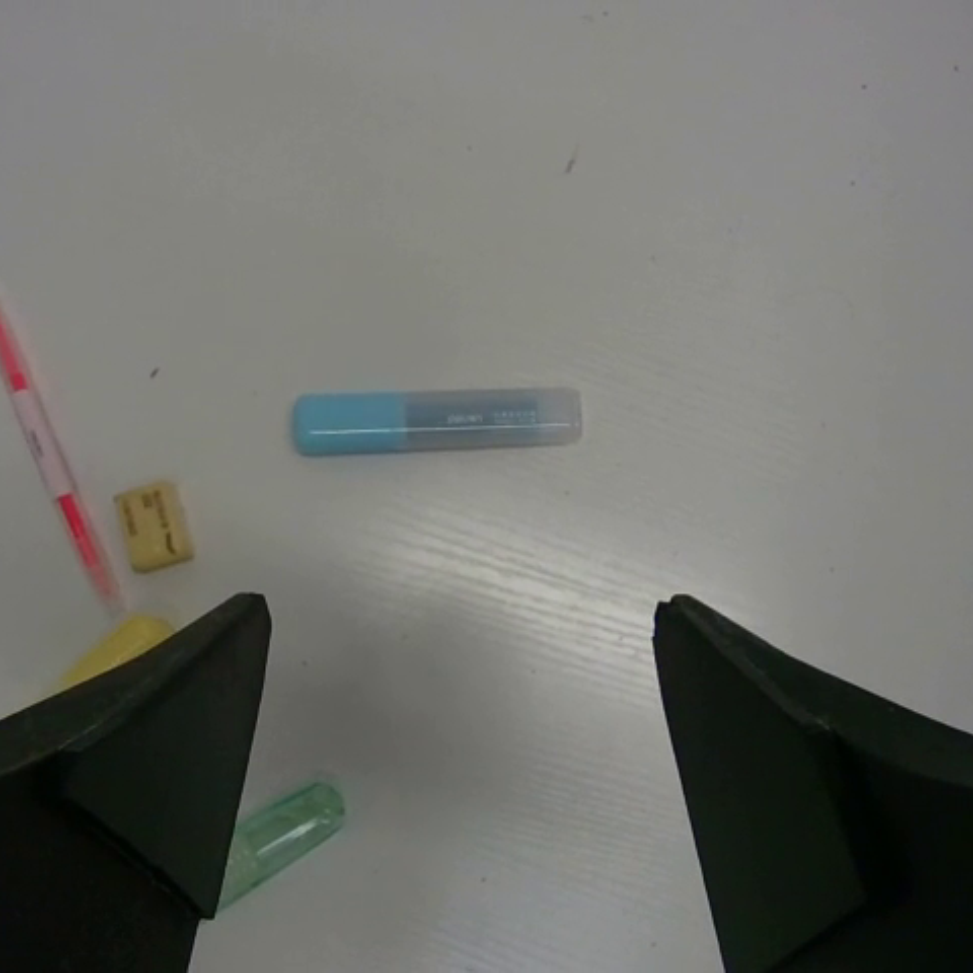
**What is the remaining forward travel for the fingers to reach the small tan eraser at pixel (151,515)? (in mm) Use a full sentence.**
For the fingertips to be even with the small tan eraser at pixel (151,515), the arm must advance 121 mm.

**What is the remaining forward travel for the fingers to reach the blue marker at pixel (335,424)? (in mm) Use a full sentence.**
For the fingertips to be even with the blue marker at pixel (335,424), the arm must advance 149 mm.

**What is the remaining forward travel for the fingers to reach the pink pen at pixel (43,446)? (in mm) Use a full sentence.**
For the fingertips to be even with the pink pen at pixel (43,446), the arm must advance 151 mm.

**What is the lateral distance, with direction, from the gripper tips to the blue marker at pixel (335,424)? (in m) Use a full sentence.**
Laterally, the blue marker at pixel (335,424) lies away from the gripper tips by 0.051 m to the left.

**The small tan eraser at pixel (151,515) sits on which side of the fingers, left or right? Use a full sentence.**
To line up with the small tan eraser at pixel (151,515), the gripper must shift left.

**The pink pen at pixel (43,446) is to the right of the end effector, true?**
No.

